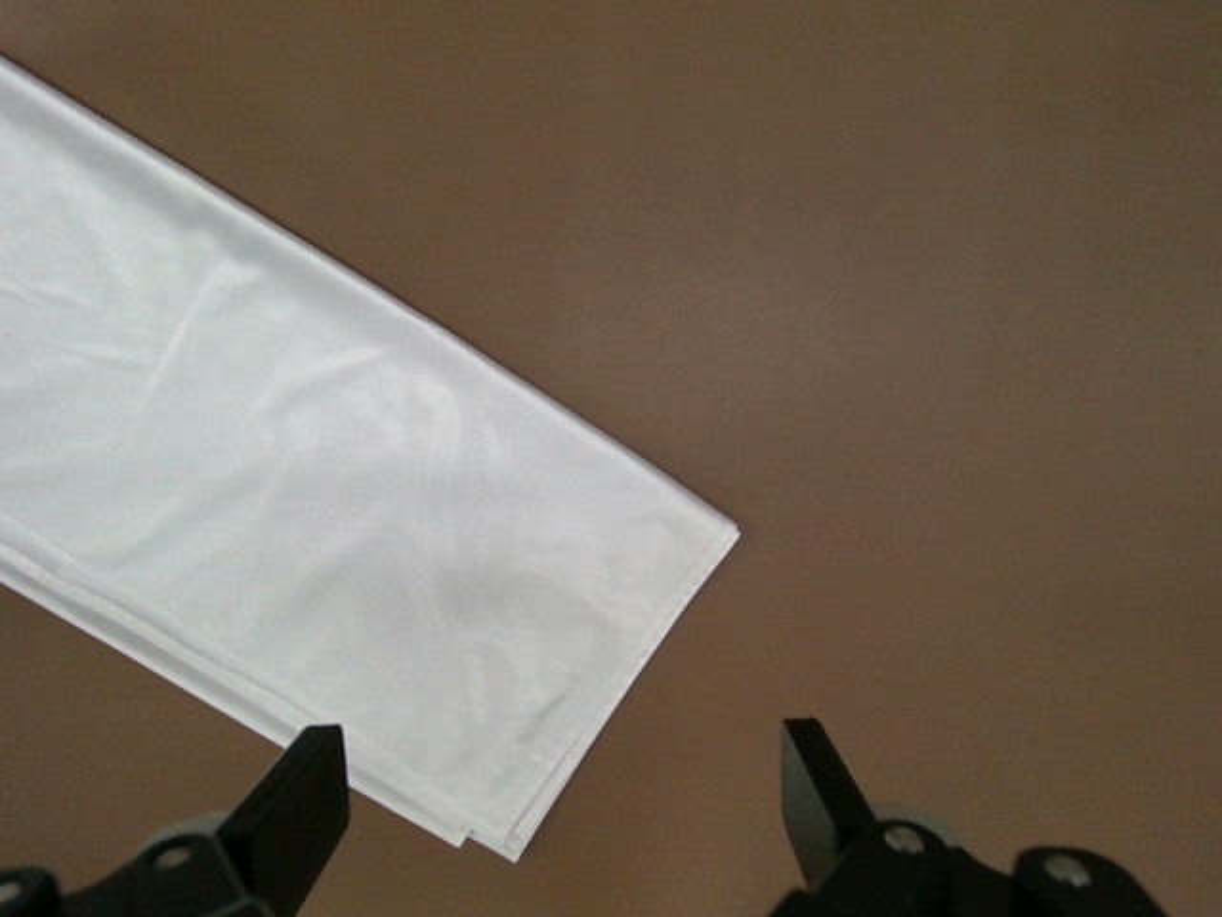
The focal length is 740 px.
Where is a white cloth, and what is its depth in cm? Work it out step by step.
Location: (273, 486)
Edges: (144, 663), (374, 289)
Size in the image = sqrt((374 - 144)^2 + (663 - 289)^2) = 439 px
True size: about 35.2 cm
Distance from the camera = focal length * true size / size in the image = 740 * 35.2 / 439 = 59.3 cm
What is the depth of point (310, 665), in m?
0.59
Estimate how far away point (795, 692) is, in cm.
59.7
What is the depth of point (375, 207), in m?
0.56
